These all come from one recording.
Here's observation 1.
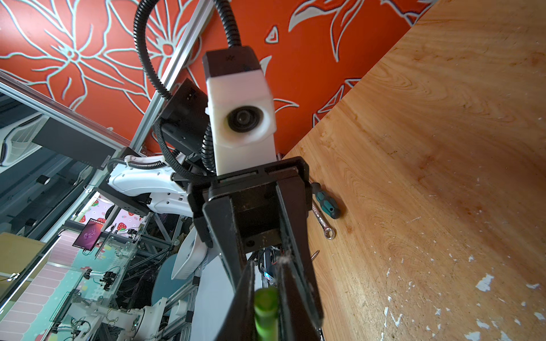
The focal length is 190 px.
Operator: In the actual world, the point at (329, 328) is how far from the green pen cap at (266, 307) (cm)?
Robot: 32.8
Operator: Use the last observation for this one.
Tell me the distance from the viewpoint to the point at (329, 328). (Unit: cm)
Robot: 31.3
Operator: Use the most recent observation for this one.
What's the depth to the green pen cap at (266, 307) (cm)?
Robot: 7.4
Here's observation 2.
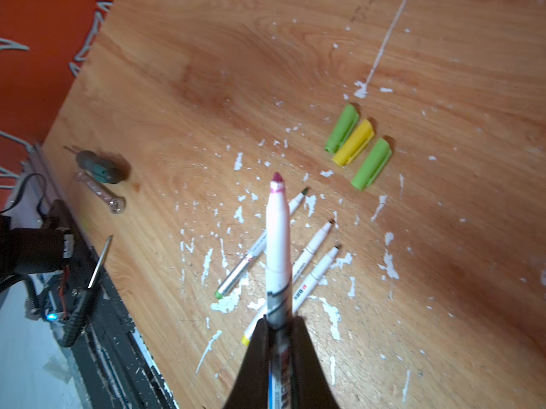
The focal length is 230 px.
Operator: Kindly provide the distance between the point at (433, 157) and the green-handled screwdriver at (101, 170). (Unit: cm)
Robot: 40.0
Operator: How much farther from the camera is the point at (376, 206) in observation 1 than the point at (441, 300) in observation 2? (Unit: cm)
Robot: 18.9
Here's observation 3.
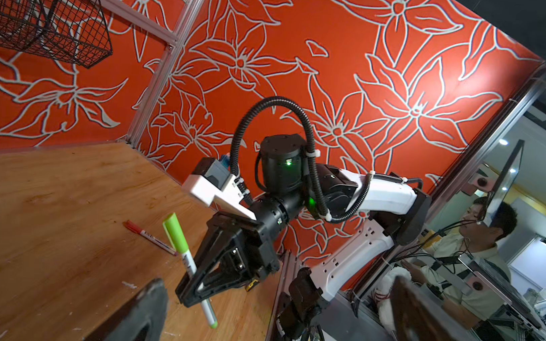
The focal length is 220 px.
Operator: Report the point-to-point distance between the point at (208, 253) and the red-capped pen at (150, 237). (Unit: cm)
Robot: 36.7
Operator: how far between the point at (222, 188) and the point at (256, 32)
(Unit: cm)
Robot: 67.3
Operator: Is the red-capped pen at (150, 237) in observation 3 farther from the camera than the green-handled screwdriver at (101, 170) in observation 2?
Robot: Yep
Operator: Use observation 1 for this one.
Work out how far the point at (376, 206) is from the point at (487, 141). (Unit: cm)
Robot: 16.9
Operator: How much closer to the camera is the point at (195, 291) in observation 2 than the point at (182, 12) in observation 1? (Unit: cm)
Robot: 21.6
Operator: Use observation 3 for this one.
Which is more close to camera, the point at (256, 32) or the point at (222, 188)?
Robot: point at (222, 188)
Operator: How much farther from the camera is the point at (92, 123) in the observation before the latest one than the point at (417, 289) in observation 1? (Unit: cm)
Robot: 17.3
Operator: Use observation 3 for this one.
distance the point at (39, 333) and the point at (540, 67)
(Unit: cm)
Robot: 122.5
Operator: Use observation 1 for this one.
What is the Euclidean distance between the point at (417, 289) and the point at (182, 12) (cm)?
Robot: 69.2
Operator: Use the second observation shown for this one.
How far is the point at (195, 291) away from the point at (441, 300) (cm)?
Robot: 22.9
